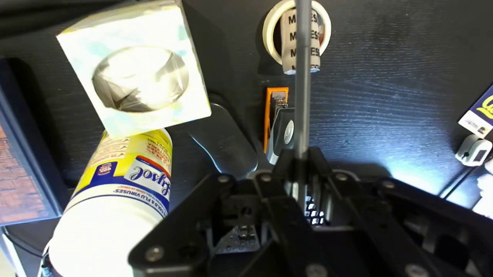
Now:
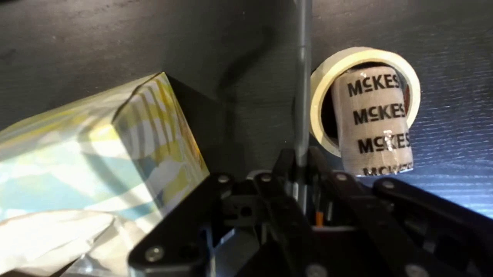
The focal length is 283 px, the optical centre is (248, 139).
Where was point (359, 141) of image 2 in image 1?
[291, 50]
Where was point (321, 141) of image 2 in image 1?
[271, 52]
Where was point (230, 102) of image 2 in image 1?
[218, 23]
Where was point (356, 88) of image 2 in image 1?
[293, 19]
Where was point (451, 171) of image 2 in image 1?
[350, 87]
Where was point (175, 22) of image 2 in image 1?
out of view
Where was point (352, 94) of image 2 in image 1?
[290, 23]
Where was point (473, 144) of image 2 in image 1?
[363, 70]
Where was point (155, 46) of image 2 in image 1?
out of view
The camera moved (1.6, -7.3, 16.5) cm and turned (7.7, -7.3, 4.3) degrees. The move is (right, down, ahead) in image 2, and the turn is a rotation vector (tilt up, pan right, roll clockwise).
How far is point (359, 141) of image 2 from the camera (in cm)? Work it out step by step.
Same point in image 1: (291, 50)
Lens distortion: small
With the camera's turn undone = (291, 50) rotated by (-7.7, 7.3, -4.3) degrees = (321, 84)
Disparity in y = 84 − 141 = -57 px
Pixels from centre = 84 − 139 = -55 px
Depth = (focal length × move down − pixels from centre × move ahead) ÷ disparity = (283 × (-7.3) − (-55) × 16.5) ÷ (-57) = (-2065.9 − (-907.5)) ÷ (-57) = -1158.4 ÷ (-57) = 20.3 cm
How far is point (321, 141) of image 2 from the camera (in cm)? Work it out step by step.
Same point in image 1: (271, 52)
Lens distortion: small
With the camera's turn undone = (271, 52) rotated by (-7.7, 7.3, -4.3) degrees = (301, 88)
Disparity in y = 88 − 141 = -53 px
Pixels from centre = 88 − 139 = -51 px
Depth = (focal length × move down − pixels from centre × move ahead) ÷ disparity = (283 × (-7.3) − (-51) × 16.5) ÷ (-53) = (-2065.9 − (-841.5)) ÷ (-53) = -1224.4 ÷ (-53) = 23.1 cm
